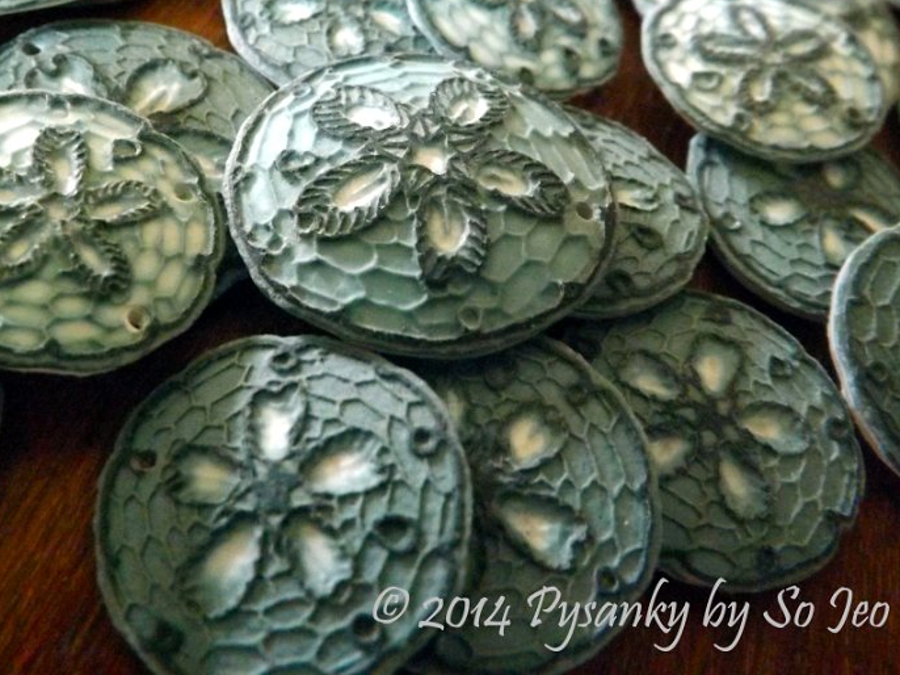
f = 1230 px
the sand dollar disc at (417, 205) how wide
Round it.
Close to 3 cm.
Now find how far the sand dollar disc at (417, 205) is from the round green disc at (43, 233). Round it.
The distance is about 3 cm.
